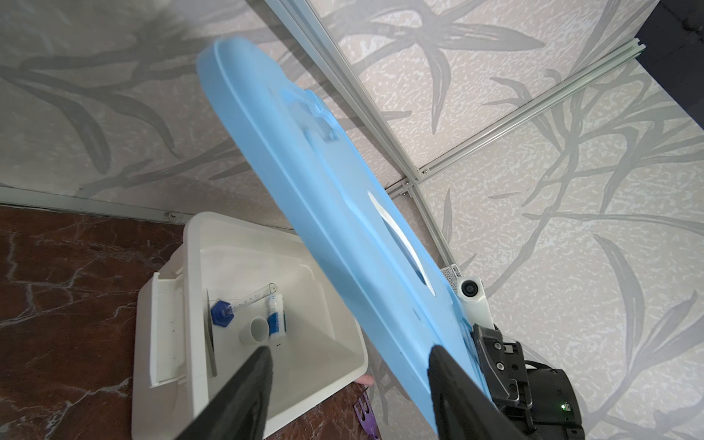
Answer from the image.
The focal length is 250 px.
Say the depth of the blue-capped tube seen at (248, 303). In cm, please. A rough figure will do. 50 centimetres
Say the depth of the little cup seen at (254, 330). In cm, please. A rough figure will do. 47 centimetres
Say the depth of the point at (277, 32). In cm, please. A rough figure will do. 28 centimetres
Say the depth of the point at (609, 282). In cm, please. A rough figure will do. 56 centimetres
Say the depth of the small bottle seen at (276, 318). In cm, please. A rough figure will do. 51 centimetres
